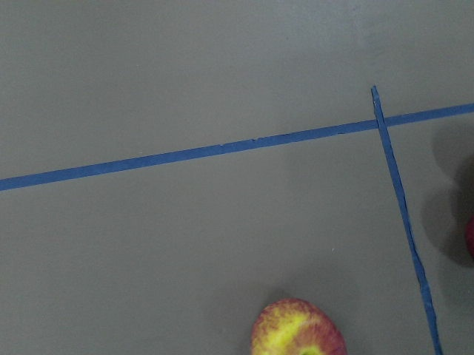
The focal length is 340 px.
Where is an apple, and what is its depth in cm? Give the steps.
Position in the image: (292, 327)
Opposite edges: (253, 326), (335, 326)
Apparent size = 335 - 253 = 82 px
Actual size ~ 6.2 cm
Depth = focal length * actual size / apparent size = 340 * 6.2 / 82 = 25.7 cm
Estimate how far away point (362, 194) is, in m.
0.337
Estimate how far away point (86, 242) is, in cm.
29.8
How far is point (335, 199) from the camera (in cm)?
33.2
